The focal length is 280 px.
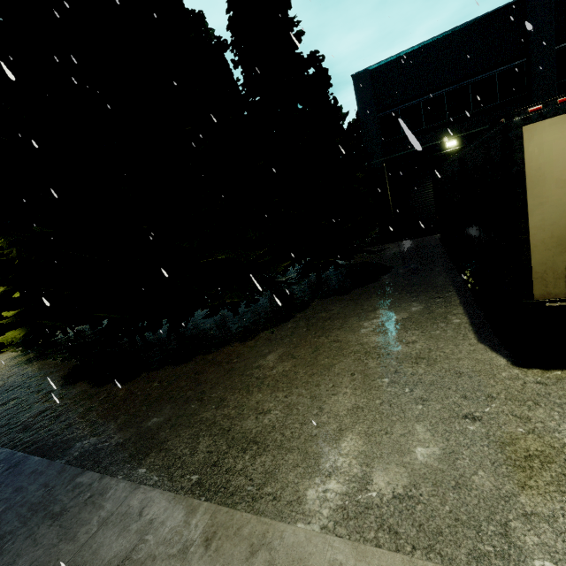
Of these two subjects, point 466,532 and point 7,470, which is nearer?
point 466,532

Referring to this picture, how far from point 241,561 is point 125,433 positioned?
3717 millimetres

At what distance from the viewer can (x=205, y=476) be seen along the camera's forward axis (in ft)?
12.7

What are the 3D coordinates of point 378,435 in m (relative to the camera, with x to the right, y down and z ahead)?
(1.29, 2.05, 3.80)

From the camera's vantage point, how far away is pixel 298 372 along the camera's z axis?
230 inches

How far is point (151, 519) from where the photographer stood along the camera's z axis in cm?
326

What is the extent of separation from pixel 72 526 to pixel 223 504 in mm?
1855

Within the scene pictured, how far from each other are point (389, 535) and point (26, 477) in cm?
550

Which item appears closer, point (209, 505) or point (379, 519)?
point (379, 519)

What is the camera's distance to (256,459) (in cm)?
393

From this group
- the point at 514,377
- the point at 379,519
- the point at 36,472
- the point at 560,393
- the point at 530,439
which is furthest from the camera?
the point at 36,472

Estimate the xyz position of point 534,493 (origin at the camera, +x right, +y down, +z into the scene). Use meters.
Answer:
(2.40, 2.01, 2.70)

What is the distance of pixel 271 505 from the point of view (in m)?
3.24

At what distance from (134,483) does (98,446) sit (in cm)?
185

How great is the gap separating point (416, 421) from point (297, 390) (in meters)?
2.09

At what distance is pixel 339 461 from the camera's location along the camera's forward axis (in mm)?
3574

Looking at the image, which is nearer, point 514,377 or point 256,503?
point 256,503

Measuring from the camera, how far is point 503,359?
15.3 feet

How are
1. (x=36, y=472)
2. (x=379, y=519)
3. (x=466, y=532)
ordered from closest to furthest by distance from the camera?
(x=466, y=532)
(x=379, y=519)
(x=36, y=472)

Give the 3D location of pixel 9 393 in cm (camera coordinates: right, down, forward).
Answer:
(-860, 349, 889)

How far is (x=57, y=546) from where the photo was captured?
323cm

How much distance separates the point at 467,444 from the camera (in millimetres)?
3361

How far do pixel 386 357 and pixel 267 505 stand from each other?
339 centimetres
